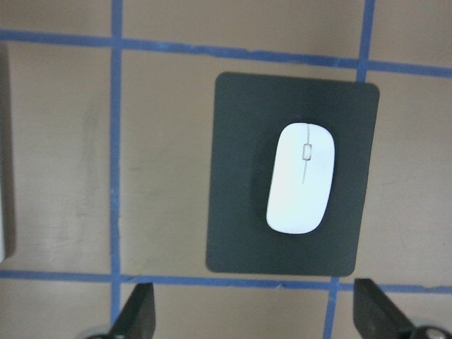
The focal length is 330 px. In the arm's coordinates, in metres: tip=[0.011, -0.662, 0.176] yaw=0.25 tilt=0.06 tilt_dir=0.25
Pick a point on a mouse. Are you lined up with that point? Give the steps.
Mouse: at (304, 167)
Spot straight below the gripper: (228, 207)
Gap right in the picture ≈ 0.069 m
Gap up in the picture ≈ 0.041 m
Picture right, in the arm's axes = (cos(yaw), sin(yaw)) = (cos(0.25), sin(0.25)) = (0.969, 0.247)
Picture up, in the arm's axes = (-sin(yaw), cos(yaw)) = (-0.247, 0.969)
Move = gap right × picture right + gap up × picture up = 0.069 × (0.969, 0.247) + 0.041 × (-0.247, 0.969) = (0.057, 0.057) m
Target = tip + move = (0.011, -0.662) + (0.057, 0.057) = (0.068, -0.605) m
Length of the move = √(0.057² + 0.057²) = 0.081 m
Lined up (within 0.02 m)? 0.081 ≥ 0.02, so no
